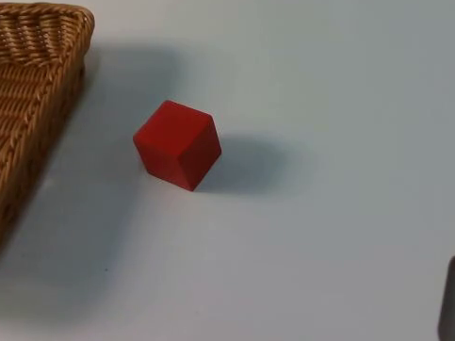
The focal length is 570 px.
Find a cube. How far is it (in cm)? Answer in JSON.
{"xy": [177, 144], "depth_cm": 46.8}
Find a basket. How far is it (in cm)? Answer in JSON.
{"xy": [14, 86], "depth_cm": 59.3}
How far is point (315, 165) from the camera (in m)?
0.501
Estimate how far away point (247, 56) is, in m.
0.602
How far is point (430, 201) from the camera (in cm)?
46.6
